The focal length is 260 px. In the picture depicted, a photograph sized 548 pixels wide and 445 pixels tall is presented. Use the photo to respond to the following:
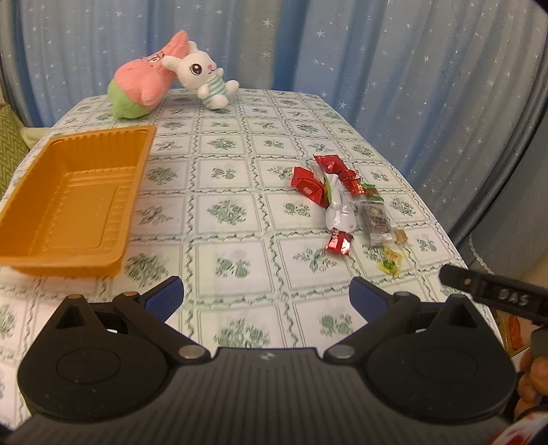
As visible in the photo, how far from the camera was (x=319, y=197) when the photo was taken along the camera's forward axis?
38.0cm

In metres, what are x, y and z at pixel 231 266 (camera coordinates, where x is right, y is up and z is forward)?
(-0.041, -0.057, 0.287)

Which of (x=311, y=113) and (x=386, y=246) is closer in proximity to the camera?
(x=386, y=246)

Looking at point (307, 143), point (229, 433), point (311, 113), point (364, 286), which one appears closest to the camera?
point (229, 433)

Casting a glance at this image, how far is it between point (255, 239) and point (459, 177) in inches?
46.01

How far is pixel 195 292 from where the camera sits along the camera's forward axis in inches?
10.12

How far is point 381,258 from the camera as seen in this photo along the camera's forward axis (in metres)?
0.323

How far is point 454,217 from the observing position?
3.508 ft

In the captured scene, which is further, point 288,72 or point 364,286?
point 288,72

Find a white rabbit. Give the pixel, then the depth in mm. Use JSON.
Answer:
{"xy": [204, 78], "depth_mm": 514}

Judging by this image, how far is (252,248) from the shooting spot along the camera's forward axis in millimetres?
310

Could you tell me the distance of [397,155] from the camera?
0.917 m

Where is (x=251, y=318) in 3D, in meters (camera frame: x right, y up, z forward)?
(-0.016, -0.104, 0.245)

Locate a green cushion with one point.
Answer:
(10, 144)

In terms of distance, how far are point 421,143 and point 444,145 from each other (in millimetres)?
173

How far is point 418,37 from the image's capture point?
601 millimetres

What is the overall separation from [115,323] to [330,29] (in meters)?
0.901

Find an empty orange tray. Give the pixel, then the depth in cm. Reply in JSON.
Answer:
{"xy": [71, 202], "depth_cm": 31.1}

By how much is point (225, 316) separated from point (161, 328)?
186mm

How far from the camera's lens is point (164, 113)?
543mm
